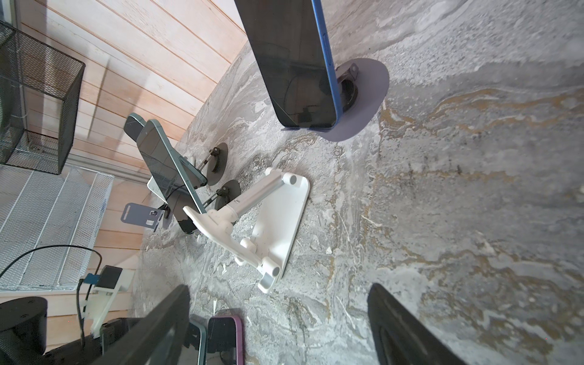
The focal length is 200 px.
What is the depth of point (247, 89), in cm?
39.9
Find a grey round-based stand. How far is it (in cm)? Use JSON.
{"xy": [372, 80], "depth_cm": 19.4}
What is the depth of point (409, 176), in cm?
15.0
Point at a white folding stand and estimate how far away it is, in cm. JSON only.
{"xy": [272, 234], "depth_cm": 23.0}
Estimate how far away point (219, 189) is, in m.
0.343
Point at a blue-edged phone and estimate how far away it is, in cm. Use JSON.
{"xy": [284, 26], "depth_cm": 13.8}
